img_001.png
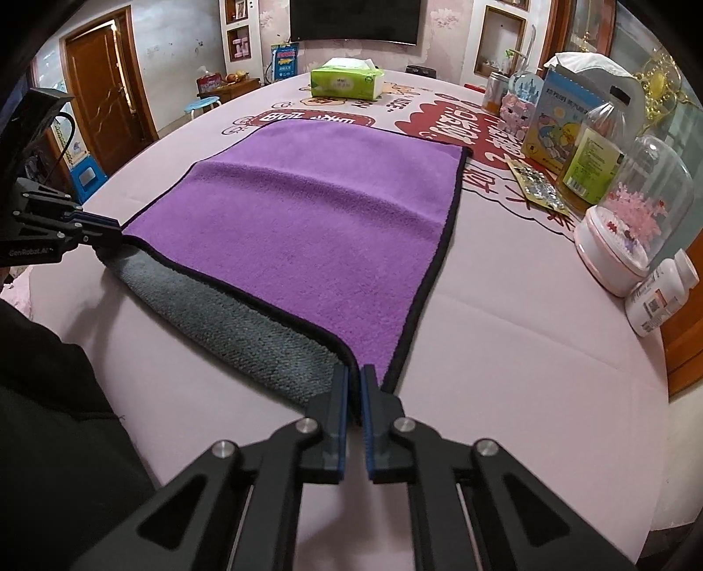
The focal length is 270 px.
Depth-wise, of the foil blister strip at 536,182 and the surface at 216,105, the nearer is the foil blister strip at 536,182.
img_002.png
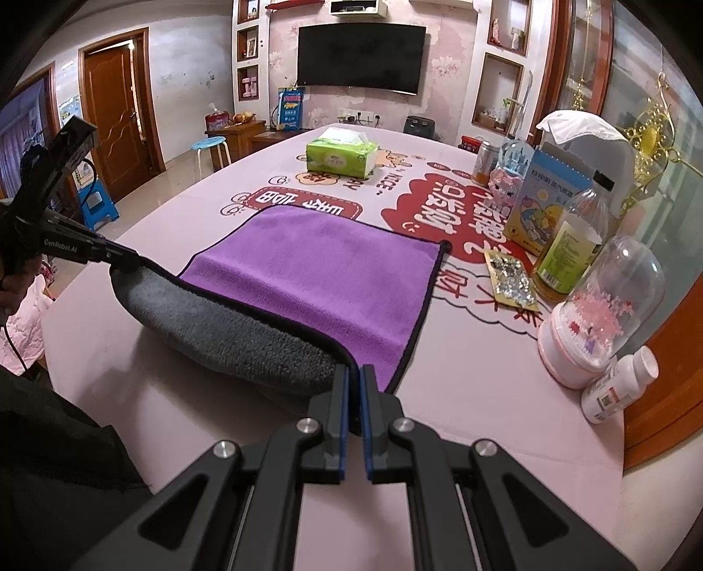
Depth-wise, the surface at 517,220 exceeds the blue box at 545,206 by 5 cm.
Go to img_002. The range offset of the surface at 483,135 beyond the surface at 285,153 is 94 cm.
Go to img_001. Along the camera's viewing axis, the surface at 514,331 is 16 cm out.
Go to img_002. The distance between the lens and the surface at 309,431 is 7 cm.
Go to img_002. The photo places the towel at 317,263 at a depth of 33 cm.
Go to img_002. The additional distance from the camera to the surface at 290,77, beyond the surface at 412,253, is 146 cm.
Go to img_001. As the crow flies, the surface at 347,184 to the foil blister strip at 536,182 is 26 cm.
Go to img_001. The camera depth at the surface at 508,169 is 30 cm.
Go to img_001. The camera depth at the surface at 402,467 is 6 cm.
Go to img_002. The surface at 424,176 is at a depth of 56 cm.
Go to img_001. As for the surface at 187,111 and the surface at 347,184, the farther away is the surface at 187,111.
